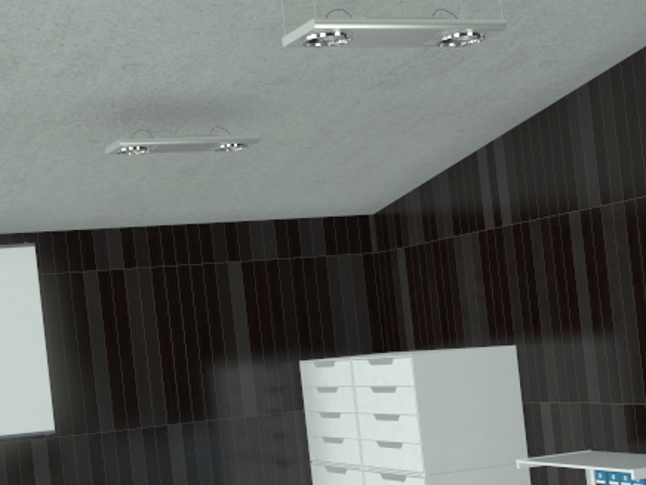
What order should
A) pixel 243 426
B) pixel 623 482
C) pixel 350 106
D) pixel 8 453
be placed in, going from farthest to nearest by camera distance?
pixel 243 426
pixel 8 453
pixel 350 106
pixel 623 482

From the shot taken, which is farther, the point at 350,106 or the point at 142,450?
the point at 142,450

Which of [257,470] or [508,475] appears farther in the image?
[257,470]

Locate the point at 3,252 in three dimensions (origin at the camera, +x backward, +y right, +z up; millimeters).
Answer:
(-6444, -1586, -48)

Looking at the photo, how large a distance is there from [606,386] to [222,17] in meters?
2.56

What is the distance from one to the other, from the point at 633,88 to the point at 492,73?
23.6 inches

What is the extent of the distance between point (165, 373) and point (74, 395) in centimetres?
53

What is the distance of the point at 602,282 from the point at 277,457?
2.31m

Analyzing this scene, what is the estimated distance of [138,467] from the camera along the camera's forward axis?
277 inches

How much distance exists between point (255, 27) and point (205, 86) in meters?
0.57

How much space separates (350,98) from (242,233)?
1962 mm

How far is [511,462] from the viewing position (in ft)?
21.3

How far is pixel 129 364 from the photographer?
7.08 metres

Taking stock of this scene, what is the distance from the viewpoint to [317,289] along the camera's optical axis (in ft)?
25.0

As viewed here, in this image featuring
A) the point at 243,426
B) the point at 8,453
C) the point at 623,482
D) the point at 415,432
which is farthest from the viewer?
the point at 243,426

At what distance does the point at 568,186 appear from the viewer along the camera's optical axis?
243 inches

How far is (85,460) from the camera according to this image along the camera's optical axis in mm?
6920

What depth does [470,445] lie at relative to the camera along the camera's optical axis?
641 centimetres

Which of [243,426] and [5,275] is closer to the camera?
[5,275]

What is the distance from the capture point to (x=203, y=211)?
23.3 feet

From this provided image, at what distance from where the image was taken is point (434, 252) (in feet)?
23.7

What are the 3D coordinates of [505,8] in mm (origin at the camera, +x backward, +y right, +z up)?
(-4971, 661, 849)

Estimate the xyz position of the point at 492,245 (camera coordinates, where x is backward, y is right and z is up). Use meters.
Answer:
(-6.73, 0.85, -0.02)
